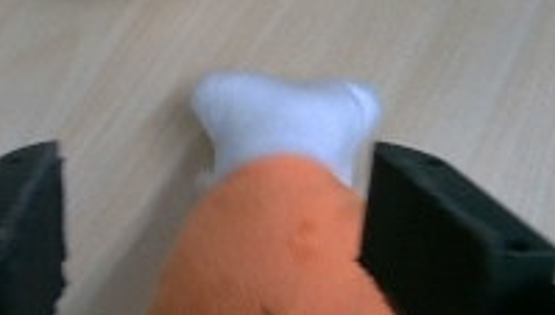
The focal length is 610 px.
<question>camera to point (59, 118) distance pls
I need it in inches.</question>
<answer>Roughly 7.0 inches</answer>
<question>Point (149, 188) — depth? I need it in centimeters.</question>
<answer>Roughly 17.8 centimeters</answer>
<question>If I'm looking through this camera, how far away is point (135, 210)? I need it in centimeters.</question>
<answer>Roughly 17.5 centimeters</answer>
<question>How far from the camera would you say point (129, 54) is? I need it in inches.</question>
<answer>Roughly 7.6 inches</answer>
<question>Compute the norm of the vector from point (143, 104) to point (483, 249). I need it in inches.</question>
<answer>Roughly 5.2 inches</answer>
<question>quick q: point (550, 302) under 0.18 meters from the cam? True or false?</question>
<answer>True</answer>
